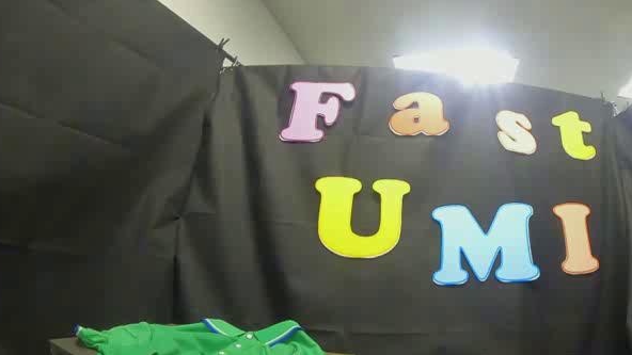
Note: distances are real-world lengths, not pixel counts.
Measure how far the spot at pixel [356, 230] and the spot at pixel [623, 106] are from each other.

147.0 centimeters

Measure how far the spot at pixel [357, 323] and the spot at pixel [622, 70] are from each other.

303.7 centimeters

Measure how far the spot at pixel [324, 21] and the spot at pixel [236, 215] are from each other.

201.3 centimeters

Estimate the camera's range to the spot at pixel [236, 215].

111.4 centimeters

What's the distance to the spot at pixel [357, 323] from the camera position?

96.0 centimeters

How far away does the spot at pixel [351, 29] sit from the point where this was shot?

246.0 centimeters

